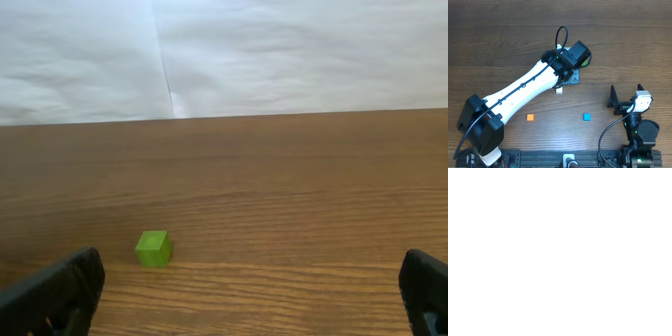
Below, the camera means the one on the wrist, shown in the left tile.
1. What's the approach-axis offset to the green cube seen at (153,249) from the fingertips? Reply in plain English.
137 mm forward.
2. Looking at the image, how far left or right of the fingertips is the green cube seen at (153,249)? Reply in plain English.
108 mm to the left, roughly.
